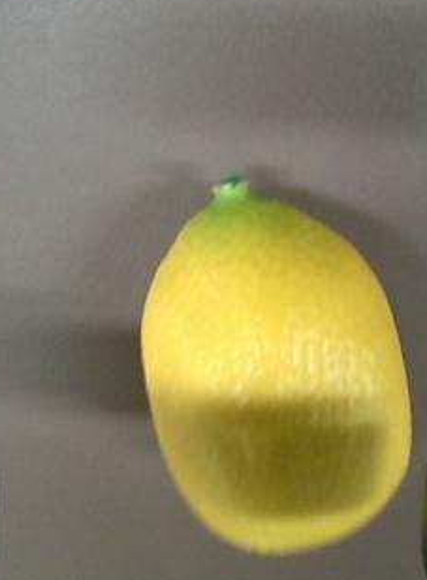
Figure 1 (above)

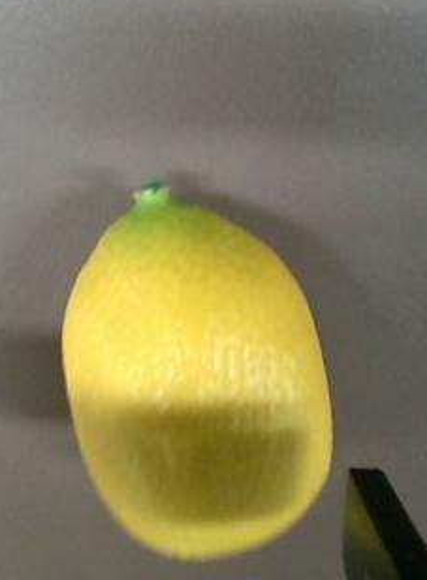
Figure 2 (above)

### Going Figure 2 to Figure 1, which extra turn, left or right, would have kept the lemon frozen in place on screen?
right

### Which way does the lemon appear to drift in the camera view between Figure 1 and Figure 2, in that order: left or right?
left

